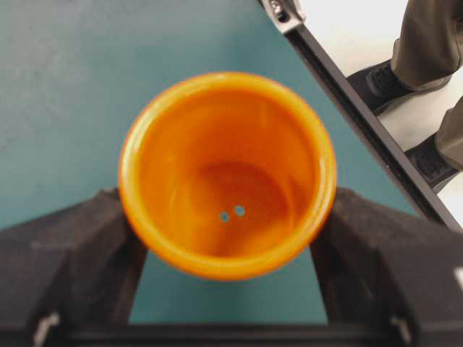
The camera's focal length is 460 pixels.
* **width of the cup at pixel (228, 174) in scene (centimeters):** 5.8
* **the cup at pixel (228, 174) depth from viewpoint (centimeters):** 17.2
